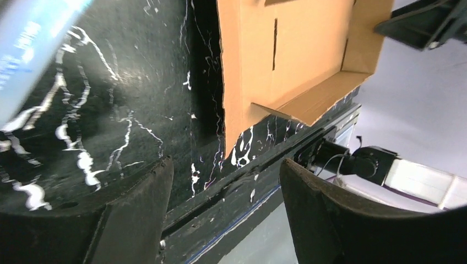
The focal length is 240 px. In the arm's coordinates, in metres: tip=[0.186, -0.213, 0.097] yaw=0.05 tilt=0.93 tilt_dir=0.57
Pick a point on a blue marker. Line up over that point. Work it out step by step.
Blue marker: at (38, 20)
Going straight down, the gripper lands at: (153, 127)
Error right in the image ≈ -0.056 m
Error up in the image ≈ 0.081 m
Image right, in the arm's axes = (cos(yaw), sin(yaw)) = (cos(0.05), sin(0.05)) = (0.999, 0.050)
Image up, in the arm's axes = (-sin(yaw), cos(yaw)) = (-0.050, 0.999)
Move = error right · image right + error up · image up = -0.056 · (0.999, 0.050) + 0.081 · (-0.050, 0.999) = (-0.060, 0.078) m
Target = tip + move = (0.186, -0.213) + (-0.060, 0.078) = (0.126, -0.135) m
Length of the move = √((-0.060)² + 0.078²) = 0.098 m
Lined up before moving (within 0.02 m)? 0.098 ≥ 0.02, so no
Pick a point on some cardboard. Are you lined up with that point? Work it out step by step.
Cardboard: at (300, 45)
Going straight down, the gripper lands at: (153, 127)
Error right in the image ≈ 0.236 m
Error up in the image ≈ 0.046 m
Image right, in the arm's axes = (cos(yaw), sin(yaw)) = (cos(0.05), sin(0.05)) = (0.999, 0.050)
Image up, in the arm's axes = (-sin(yaw), cos(yaw)) = (-0.050, 0.999)
Move = error right · image right + error up · image up = 0.236 · (0.999, 0.050) + 0.046 · (-0.050, 0.999) = (0.233, 0.058) m
Target = tip + move = (0.186, -0.213) + (0.233, 0.058) = (0.419, -0.155) m
Length of the move = √(0.233² + 0.058²) = 0.240 m
Lined up (within 0.02 m)? 0.240 ≥ 0.02, so no
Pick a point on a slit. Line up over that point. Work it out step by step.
Slit: at (276, 18)
Going straight down, the gripper lands at: (153, 127)
Error right in the image ≈ 0.168 m
Error up in the image ≈ 0.080 m
Image right, in the arm's axes = (cos(yaw), sin(yaw)) = (cos(0.05), sin(0.05)) = (0.999, 0.050)
Image up, in the arm's axes = (-sin(yaw), cos(yaw)) = (-0.050, 0.999)
Move = error right · image right + error up · image up = 0.168 · (0.999, 0.050) + 0.080 · (-0.050, 0.999) = (0.164, 0.088) m
Target = tip + move = (0.186, -0.213) + (0.164, 0.088) = (0.350, -0.125) m
Length of the move = √(0.164² + 0.088²) = 0.186 m
Lined up before moving (within 0.02 m)? 0.186 ≥ 0.02, so no
